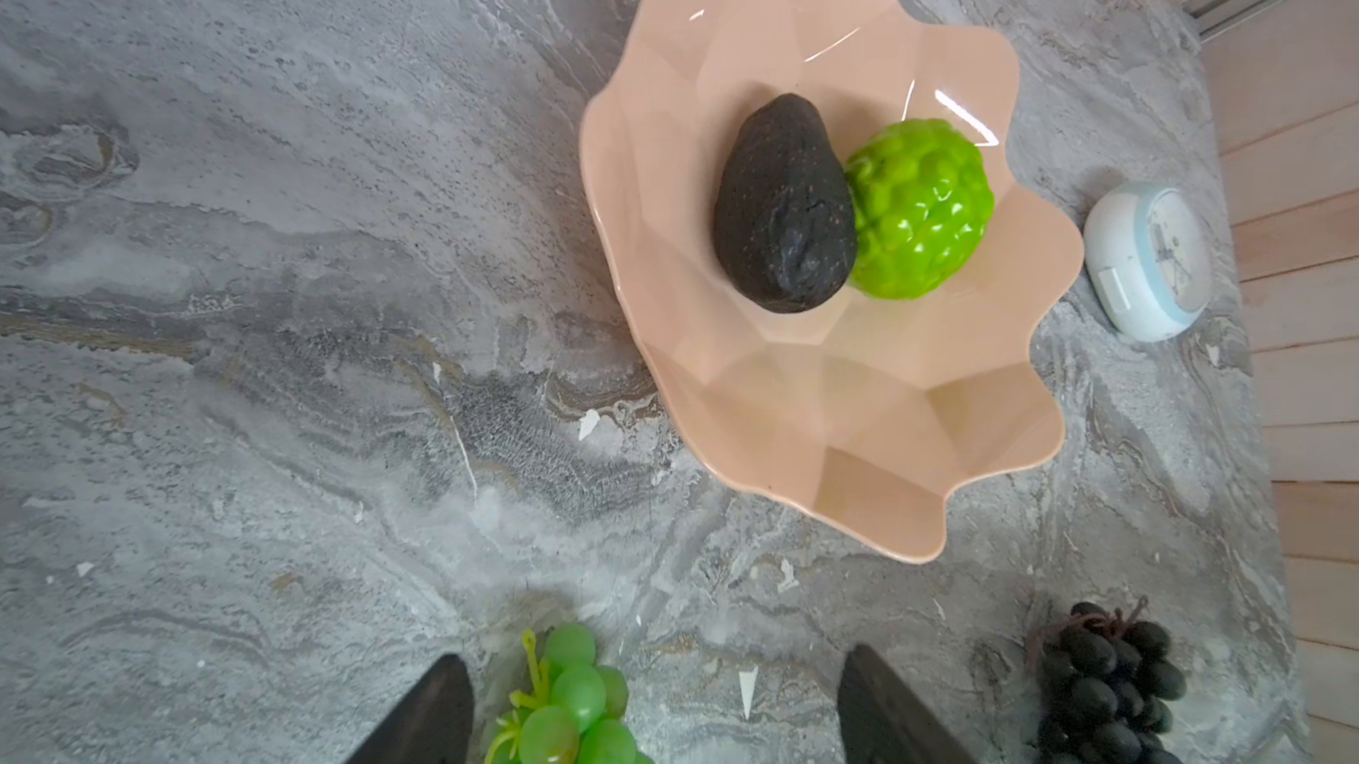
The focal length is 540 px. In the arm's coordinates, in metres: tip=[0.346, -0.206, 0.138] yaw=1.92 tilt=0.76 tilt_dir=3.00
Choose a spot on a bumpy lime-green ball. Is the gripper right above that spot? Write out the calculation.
Bumpy lime-green ball: pixel (921, 194)
Going straight down, the gripper lands at: (525, 570)
Gap right in the image ~ 0.134 m
Gap up in the image ~ 0.134 m
Image right, in the arm's axes = (cos(yaw), sin(yaw)) = (cos(1.92), sin(1.92)) = (-0.342, 0.940)
Image up, in the arm's axes = (-sin(yaw), cos(yaw)) = (-0.940, -0.342)
Move = gap right * image right + gap up * image up = 0.134 * (-0.342, 0.940) + 0.134 * (-0.940, -0.342) = (-0.172, 0.080) m
New position = tip + move = (0.346, -0.206) + (-0.172, 0.080) = (0.174, -0.126) m
Length of the move = sqrt((-0.172)**2 + 0.080**2) = 0.190 m
Lined up (within 0.02 m)? 0.190 >= 0.02, so no
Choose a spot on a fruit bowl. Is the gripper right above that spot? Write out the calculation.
Fruit bowl: pixel (847, 407)
Going straight down, the gripper lands at: (525, 570)
Gap right in the image ~ 0.144 m
Gap up in the image ~ 0.062 m
Image right, in the arm's axes = (cos(yaw), sin(yaw)) = (cos(1.92), sin(1.92)) = (-0.342, 0.940)
Image up, in the arm's axes = (-sin(yaw), cos(yaw)) = (-0.940, -0.342)
Move = gap right * image right + gap up * image up = 0.144 * (-0.342, 0.940) + 0.062 * (-0.940, -0.342) = (-0.108, 0.114) m
New position = tip + move = (0.346, -0.206) + (-0.108, 0.114) = (0.238, -0.092) m
Length of the move = sqrt((-0.108)**2 + 0.114**2) = 0.157 m
Lined up (within 0.02 m)? 0.157 >= 0.02, so no
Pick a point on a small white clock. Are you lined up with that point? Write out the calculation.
Small white clock: pixel (1144, 237)
Going straight down, the gripper lands at: (525, 570)
Gap right in the image ~ 0.386 m
Gap up in the image ~ 0.175 m
Image right, in the arm's axes = (cos(yaw), sin(yaw)) = (cos(1.92), sin(1.92)) = (-0.342, 0.940)
Image up, in the arm's axes = (-sin(yaw), cos(yaw)) = (-0.940, -0.342)
Move = gap right * image right + gap up * image up = 0.386 * (-0.342, 0.940) + 0.175 * (-0.940, -0.342) = (-0.297, 0.303) m
New position = tip + move = (0.346, -0.206) + (-0.297, 0.303) = (0.049, 0.097) m
Length of the move = sqrt((-0.297)**2 + 0.303**2) = 0.424 m
Lined up (within 0.02 m)? 0.424 >= 0.02, so no
